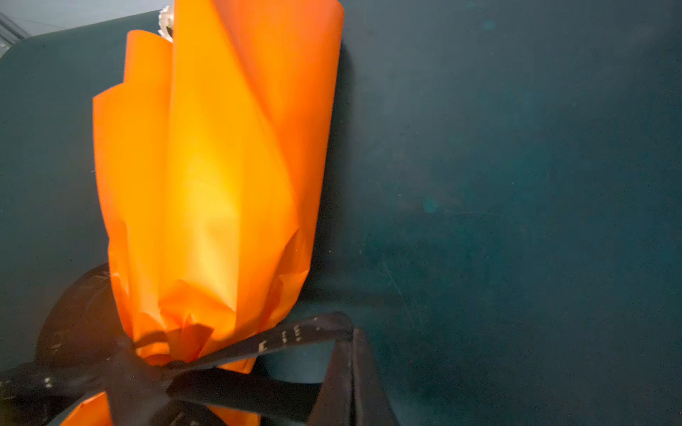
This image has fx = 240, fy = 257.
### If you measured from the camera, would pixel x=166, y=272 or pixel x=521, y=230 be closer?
pixel x=166, y=272

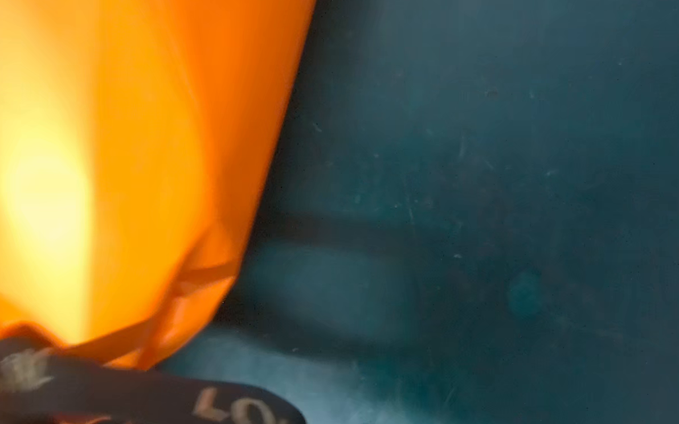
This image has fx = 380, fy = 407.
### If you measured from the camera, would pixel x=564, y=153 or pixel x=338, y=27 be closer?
pixel x=564, y=153

